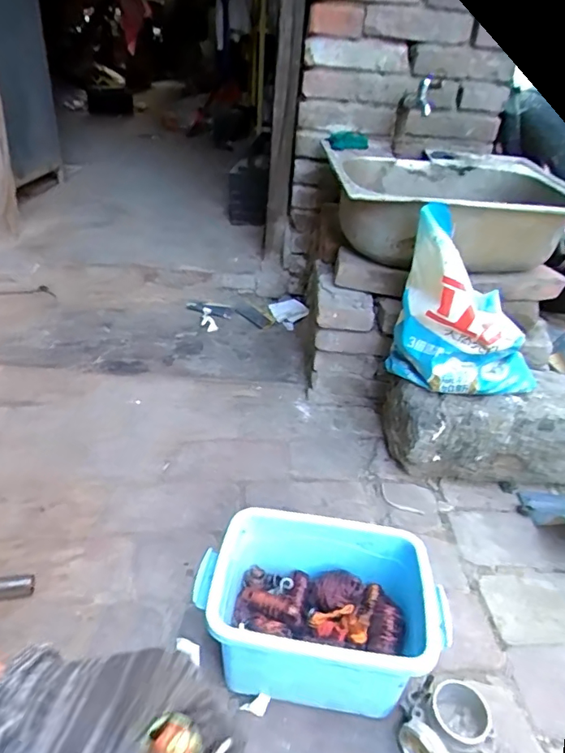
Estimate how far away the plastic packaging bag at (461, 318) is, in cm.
85.9
